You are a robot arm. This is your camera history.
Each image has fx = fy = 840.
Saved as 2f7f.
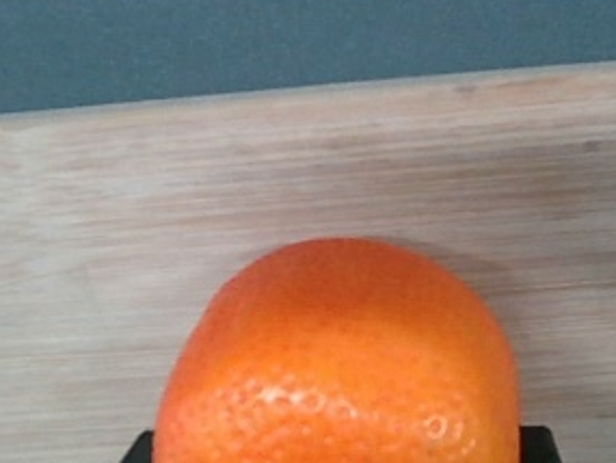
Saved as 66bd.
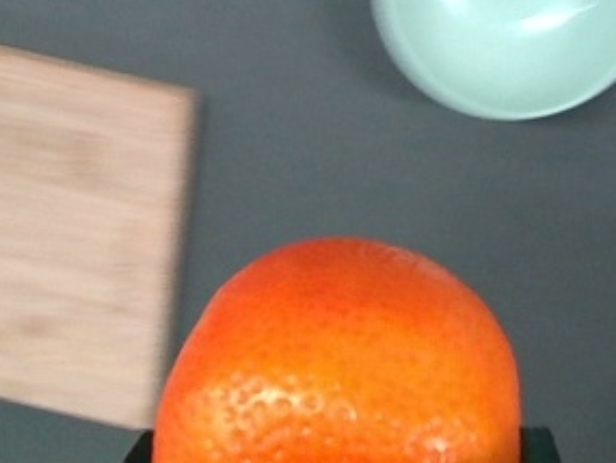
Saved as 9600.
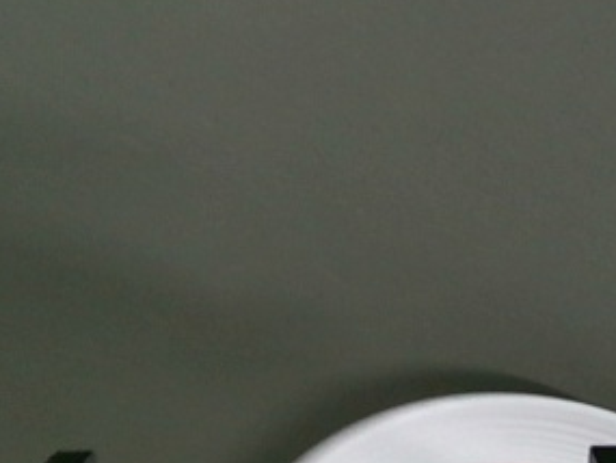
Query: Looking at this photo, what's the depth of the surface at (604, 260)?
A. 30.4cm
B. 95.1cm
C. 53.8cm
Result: A
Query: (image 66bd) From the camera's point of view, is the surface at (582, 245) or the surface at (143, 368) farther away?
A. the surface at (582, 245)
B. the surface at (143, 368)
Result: B
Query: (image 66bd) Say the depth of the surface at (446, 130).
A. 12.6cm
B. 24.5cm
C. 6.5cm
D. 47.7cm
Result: D
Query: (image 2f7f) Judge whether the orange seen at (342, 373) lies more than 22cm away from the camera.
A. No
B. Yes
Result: A
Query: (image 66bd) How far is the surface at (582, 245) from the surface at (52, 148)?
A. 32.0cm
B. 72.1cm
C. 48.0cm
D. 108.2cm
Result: A
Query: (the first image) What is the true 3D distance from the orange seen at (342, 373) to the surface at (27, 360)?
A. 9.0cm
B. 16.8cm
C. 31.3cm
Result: A
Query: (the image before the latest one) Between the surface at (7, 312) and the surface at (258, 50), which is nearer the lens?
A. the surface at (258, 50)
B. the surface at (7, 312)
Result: A
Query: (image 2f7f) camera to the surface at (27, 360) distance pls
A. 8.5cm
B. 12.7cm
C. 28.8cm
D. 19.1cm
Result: D
